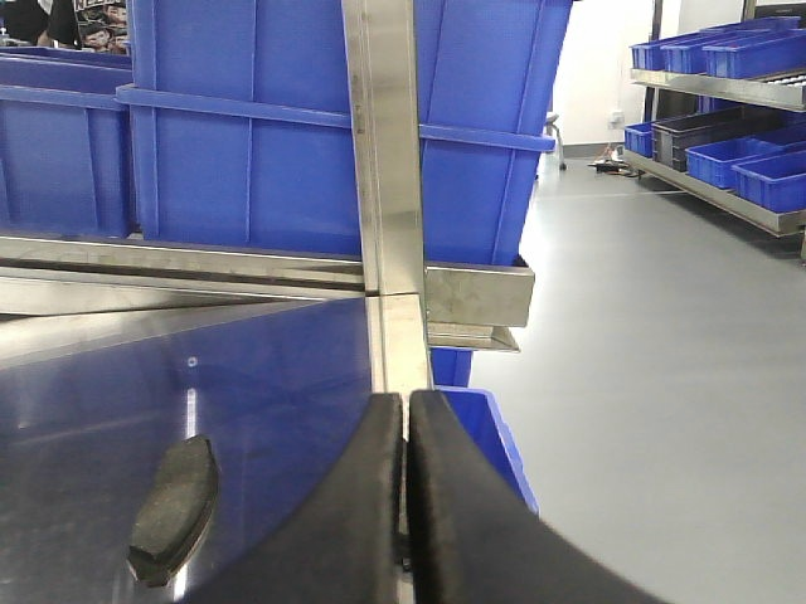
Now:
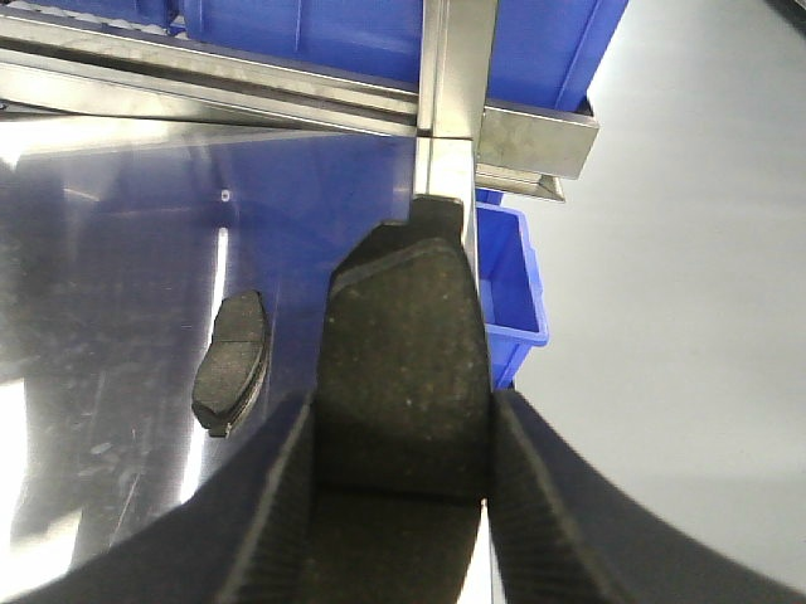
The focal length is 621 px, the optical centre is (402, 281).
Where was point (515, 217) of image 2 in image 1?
[483, 396]
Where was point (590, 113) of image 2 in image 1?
[524, 265]
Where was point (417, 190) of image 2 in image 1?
[371, 339]
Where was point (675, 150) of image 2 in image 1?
[628, 331]
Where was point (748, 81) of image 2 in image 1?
[678, 266]
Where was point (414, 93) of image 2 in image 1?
[359, 262]
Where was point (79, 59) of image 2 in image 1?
[38, 267]
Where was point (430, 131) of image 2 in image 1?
[377, 291]
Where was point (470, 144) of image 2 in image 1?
[416, 297]
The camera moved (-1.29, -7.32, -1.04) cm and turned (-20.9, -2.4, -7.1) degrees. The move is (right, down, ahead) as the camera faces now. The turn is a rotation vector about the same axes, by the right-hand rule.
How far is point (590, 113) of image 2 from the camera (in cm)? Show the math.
Same point in image 1: (524, 265)
Lens distortion: small
Corrected for the turn = (524, 265) rotated by (20.9, 2.4, 7.1) degrees = (578, 44)
Shift in y = 44 − 113 = -69 px
Pixels from centre = 44 − 281 = -237 px
Depth = (focal length × move down − pixels from centre × move ahead) ÷ shift = (621 × (-7.32) − (-237) × (-1.04)) ÷ (-69) = (-4545.72 − 246.48) ÷ (-69) = -4792.2 ÷ (-69) = 69.5 cm
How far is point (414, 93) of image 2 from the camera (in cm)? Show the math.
Same point in image 1: (359, 262)
Lens distortion: small
Corrected for the turn = (359, 262) rotated by (20.9, 2.4, 7.1) degrees = (401, 19)
Shift in y = 19 − 93 = -74 px
Pixels from centre = 19 − 281 = -262 px
Depth = (focal length × move down − pixels from centre × move ahead) ÷ shift = (621 × (-7.32) − (-262) × (-1.04)) ÷ (-74) = (-4545.72 − 272.48) ÷ (-74) = -4818.2 ÷ (-74) = 65.1 cm
